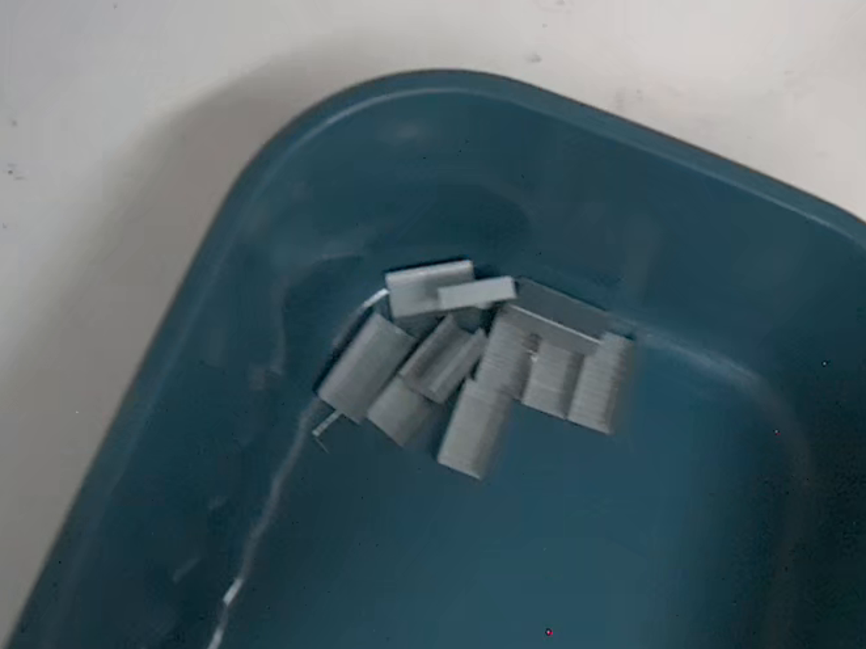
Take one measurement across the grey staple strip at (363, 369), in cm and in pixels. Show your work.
Real size ≈ 2.6 cm
Opposite edges: (334, 410), (394, 327)
Apparent size = sqrt((394 - 334)^2 + (410 - 327)^2) = 102 px
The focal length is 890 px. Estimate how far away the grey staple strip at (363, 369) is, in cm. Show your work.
Distance = focal length * real size / apparent size = 890 * 2.6 / 102 = 22.7 cm
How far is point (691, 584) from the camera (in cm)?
23.2
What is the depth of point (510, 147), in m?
0.20
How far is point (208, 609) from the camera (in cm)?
21.0
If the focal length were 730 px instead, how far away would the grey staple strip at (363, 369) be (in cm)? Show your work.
Distance = focal length * real size / apparent size = 730 * 2.6 / 102 = 18.6 cm
